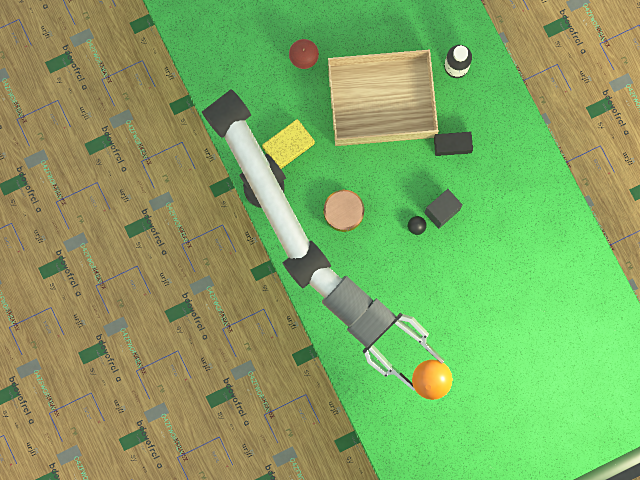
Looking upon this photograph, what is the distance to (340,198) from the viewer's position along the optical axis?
363.3 cm

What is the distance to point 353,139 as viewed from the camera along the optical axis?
3.638 metres

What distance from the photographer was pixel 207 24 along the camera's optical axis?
372.8 cm

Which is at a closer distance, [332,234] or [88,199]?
[332,234]

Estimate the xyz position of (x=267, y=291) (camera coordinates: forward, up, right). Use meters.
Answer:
(4.294, -0.127, -0.129)

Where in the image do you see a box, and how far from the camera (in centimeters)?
(453, 143), 365.1 centimeters

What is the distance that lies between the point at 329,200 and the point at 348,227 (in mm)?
69

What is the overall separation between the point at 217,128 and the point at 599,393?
0.980 metres

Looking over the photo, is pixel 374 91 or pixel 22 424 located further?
pixel 22 424

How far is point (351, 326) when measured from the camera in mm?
3396

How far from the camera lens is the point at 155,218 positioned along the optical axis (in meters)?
4.322

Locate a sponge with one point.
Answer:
(288,144)

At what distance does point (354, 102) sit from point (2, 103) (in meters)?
1.097

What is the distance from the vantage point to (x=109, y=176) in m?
4.338

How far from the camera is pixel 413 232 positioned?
3629 millimetres

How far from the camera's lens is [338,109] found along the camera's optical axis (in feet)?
12.129

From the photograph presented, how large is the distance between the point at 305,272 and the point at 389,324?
0.629 ft

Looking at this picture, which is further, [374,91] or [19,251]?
[19,251]

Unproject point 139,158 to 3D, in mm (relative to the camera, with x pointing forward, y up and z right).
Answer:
(4347, 203, -451)
